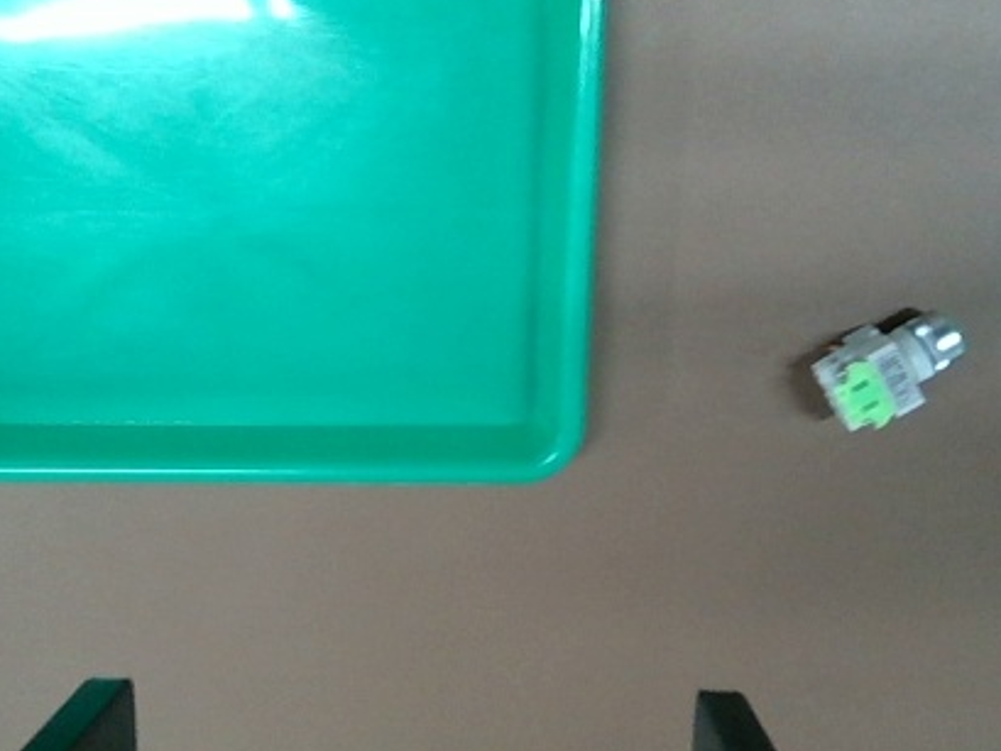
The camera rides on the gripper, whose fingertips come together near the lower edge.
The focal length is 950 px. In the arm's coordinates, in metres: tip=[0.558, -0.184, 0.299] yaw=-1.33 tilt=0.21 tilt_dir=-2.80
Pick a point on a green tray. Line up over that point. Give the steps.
Green tray: at (204, 189)
Going straight down, the gripper lands at: (437, 328)
Gap right in the picture ≈ -0.103 m
Gap up in the picture ≈ 0.068 m
Picture right, in the arm's axes = (cos(yaw), sin(yaw)) = (cos(-1.33), sin(-1.33)) = (0.238, -0.971)
Picture up, in the arm's axes = (-sin(yaw), cos(yaw)) = (0.971, 0.238)
Move = gap right × picture right + gap up × picture up = -0.103 × (0.238, -0.971) + 0.068 × (0.971, 0.238) = (0.042, 0.116) m
Goal = tip + move = (0.558, -0.184) + (0.042, 0.116) = (0.600, -0.068) m
Distance to move = √(0.042² + 0.116²) = 0.123 m
Already lined up (within 0.02 m)? 0.123 ≥ 0.02, so no
